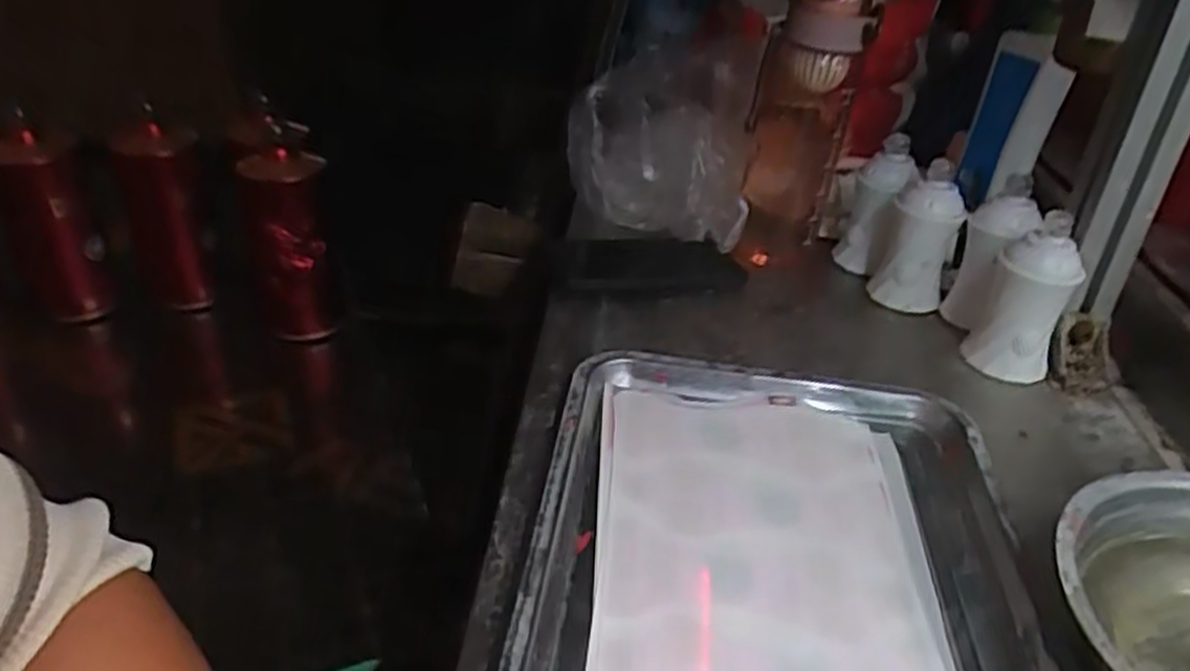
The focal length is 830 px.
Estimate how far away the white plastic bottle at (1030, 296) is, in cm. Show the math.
Endpoints: (1065, 211), (995, 379)
Real size ≈ 13.2 cm
Size in the image = √((1065 - 995)² + (379 - 211)²) = 182 px
Distance = focal length × real size / size in the image = 830 × 13.2 / 182 = 60.2 cm
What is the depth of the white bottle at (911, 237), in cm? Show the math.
Endpoints: (947, 159), (897, 312)
Real size ≈ 13.2 cm
Size in the image = √((947 - 897)² + (312 - 159)²) = 161 px
Distance = focal length × real size / size in the image = 830 × 13.2 / 161 = 68.0 cm
